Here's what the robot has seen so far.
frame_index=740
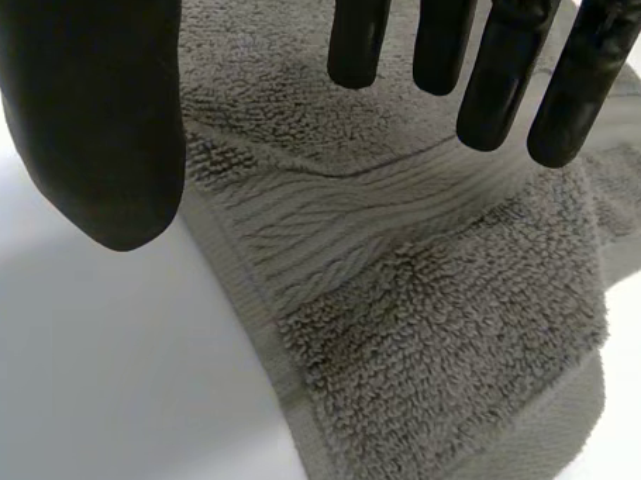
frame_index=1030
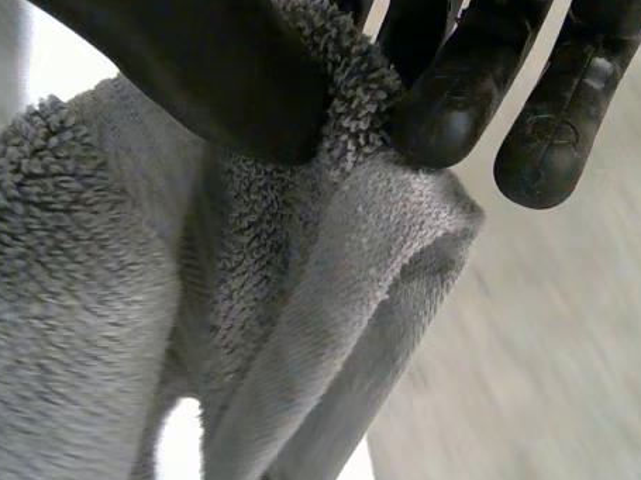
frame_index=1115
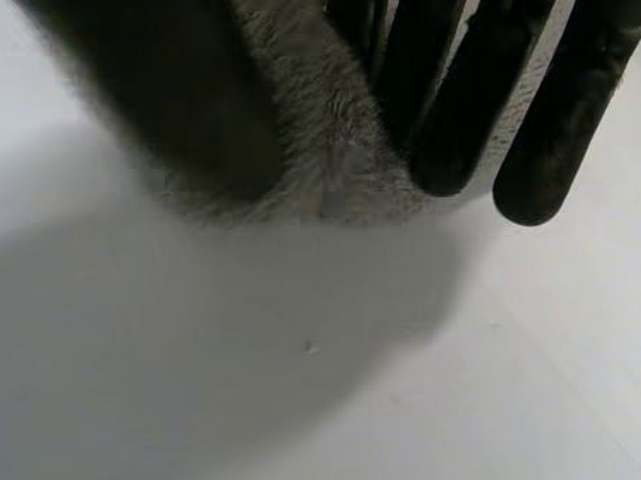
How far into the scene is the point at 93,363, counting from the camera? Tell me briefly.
157 mm from the camera.
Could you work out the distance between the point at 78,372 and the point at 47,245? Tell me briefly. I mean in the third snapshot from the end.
That's roughly 42 mm.
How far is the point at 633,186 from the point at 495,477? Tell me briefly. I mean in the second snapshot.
Estimated: 324 mm.
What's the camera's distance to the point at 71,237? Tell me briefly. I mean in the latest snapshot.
171 mm.
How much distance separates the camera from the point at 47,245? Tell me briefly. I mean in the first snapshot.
Approximately 182 mm.
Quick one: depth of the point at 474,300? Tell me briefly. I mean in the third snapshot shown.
217 mm, roughly.
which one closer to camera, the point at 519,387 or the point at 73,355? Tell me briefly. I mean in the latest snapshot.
The point at 73,355 sits closer.
